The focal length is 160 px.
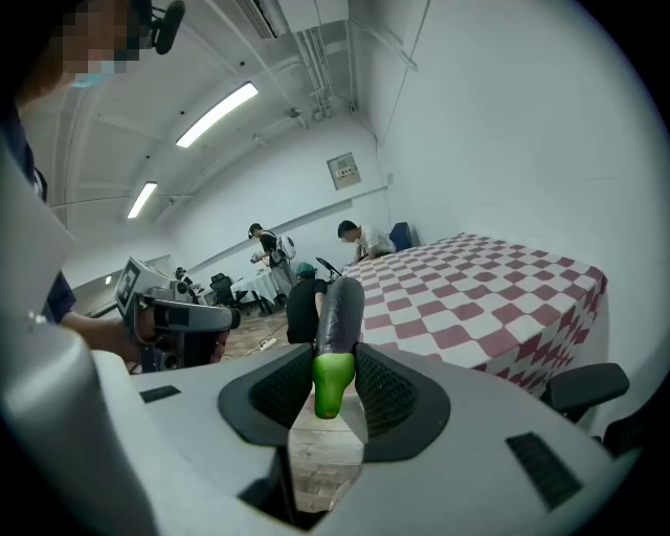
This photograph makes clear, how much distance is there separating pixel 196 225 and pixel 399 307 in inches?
180.63

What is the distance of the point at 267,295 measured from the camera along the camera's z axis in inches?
96.58

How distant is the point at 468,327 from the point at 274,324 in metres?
2.51

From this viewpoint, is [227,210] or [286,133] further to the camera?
[227,210]

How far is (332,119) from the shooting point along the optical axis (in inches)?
87.84

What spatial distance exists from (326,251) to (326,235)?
31.9 cm

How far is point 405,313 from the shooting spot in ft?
1.56

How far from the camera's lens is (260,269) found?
3.20m

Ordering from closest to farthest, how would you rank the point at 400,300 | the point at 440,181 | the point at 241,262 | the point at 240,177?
the point at 400,300 < the point at 440,181 < the point at 240,177 < the point at 241,262

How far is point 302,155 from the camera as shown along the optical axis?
248.1cm

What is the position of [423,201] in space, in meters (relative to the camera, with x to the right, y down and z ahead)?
(0.988, -0.719, 1.561)

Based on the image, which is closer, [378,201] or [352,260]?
[378,201]

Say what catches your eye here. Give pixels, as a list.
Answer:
- table [492, 297]
- dark purple eggplant [340, 313]
- black office chair [581, 385]

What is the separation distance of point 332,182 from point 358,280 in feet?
7.48

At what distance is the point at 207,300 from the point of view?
3.42 m

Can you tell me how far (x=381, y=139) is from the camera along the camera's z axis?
2.00 m

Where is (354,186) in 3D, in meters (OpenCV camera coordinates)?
(0.335, -1.363, 2.550)

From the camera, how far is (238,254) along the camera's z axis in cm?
322.2
